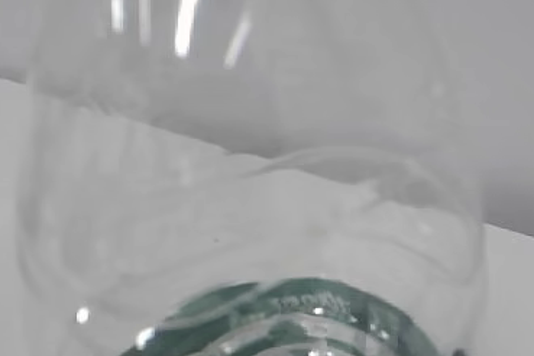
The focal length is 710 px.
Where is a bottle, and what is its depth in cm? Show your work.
Position in the image: (249, 227)
Edge pixels: (23, 277), (482, 277)
Size in the image = 482 - 23 = 459 px
Physical size ≈ 19.8 cm
Depth = focal length * physical size / size in the image = 710 * 19.8 / 459 = 30.6 cm
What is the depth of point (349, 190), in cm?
34.2
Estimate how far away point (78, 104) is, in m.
0.407
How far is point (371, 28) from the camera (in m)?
0.314
